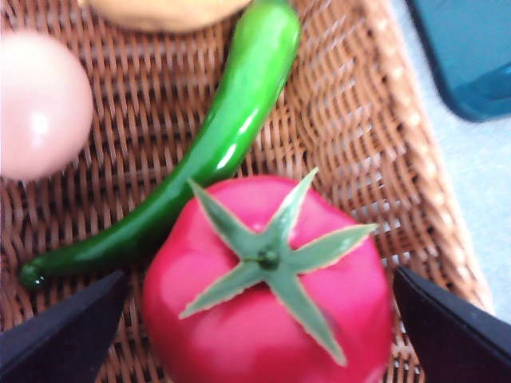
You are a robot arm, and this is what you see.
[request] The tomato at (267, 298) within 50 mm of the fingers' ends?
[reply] yes
